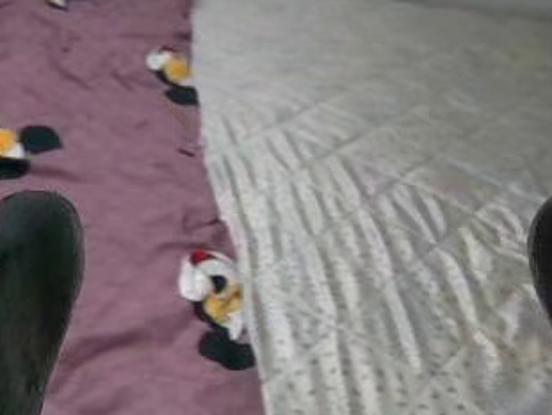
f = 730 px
Checking: how far is point (x=2, y=157) from my camera right now? Round it. 30in.
Q: distance between point (x=41, y=114) and point (x=324, y=228)? Round it. 14in.
Where along the depth axis is point (x=196, y=6), counting from the camera? Round it. 50in.
